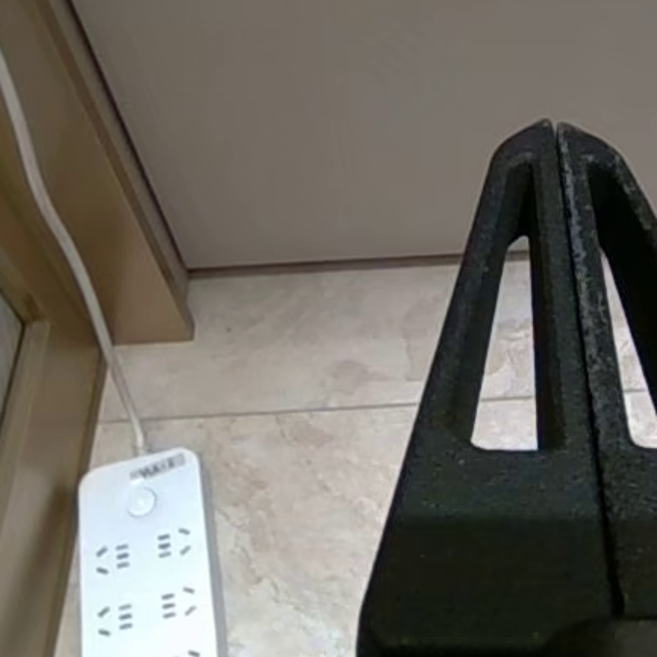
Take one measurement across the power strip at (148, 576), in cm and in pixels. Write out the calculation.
Physical size: about 9.6 cm
Endpoints: (81, 578), (216, 575)
Size in the image = sqrt((216 - 81)^2 + (578 - 575)^2) = 135 px
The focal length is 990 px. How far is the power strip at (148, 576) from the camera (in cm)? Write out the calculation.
Depth = focal length * physical size / size in the image = 990 * 9.6 / 135 = 70.4 cm
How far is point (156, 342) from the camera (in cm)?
81.8
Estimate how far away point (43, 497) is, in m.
0.680
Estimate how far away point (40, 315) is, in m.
0.690
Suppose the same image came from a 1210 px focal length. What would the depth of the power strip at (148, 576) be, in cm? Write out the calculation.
Depth = focal length * physical size / size in the image = 1210 * 9.6 / 135 = 86.0 cm
